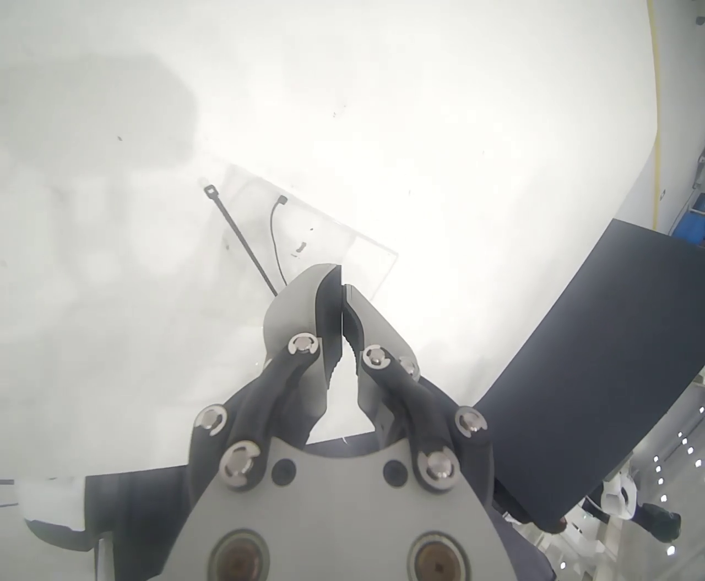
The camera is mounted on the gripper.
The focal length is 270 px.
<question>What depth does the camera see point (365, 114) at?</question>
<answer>14.9 cm</answer>
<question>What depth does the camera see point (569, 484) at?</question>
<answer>56.6 cm</answer>
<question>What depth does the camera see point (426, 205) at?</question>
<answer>20.5 cm</answer>
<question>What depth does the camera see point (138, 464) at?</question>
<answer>18.8 cm</answer>
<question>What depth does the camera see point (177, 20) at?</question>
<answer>9.4 cm</answer>
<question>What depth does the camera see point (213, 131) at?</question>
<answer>11.9 cm</answer>
